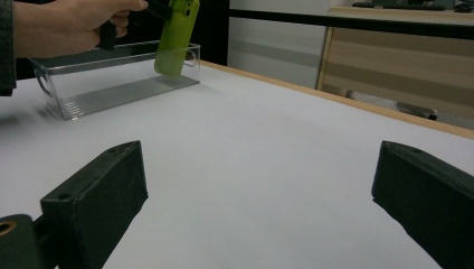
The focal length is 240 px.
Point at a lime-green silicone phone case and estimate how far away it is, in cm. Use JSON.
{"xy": [178, 27], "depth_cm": 43.6}
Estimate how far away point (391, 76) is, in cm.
128.2
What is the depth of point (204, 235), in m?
0.183
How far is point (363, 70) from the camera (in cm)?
136.1
